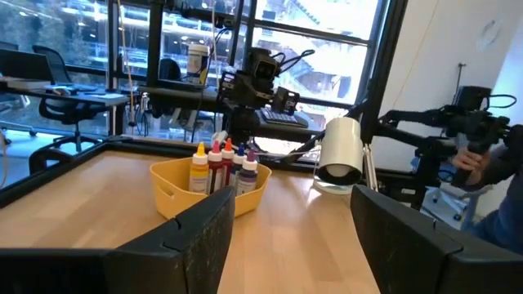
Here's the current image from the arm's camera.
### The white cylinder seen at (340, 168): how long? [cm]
Probably 16.6 cm.

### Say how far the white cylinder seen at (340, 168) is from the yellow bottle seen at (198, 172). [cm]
The distance is about 34.1 cm.

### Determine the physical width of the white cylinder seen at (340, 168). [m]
My estimate is 0.096 m.

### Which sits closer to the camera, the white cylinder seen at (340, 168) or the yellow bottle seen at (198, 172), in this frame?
Closer: the yellow bottle

